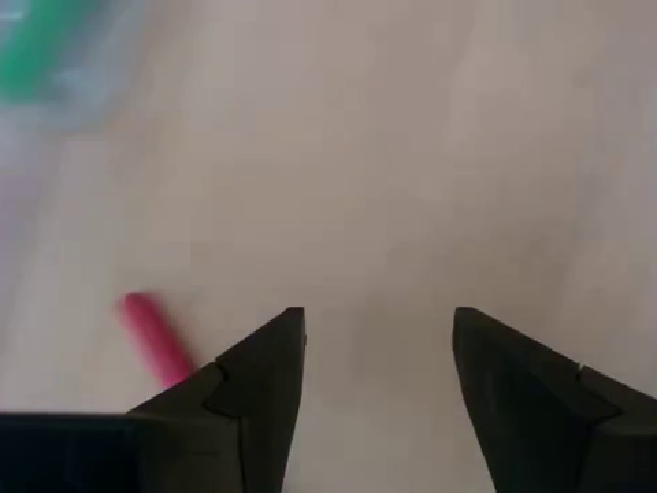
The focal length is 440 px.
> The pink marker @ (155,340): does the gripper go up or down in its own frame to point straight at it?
Move the gripper down.
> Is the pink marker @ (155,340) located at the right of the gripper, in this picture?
no
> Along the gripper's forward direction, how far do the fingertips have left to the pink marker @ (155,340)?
4.1cm ahead.
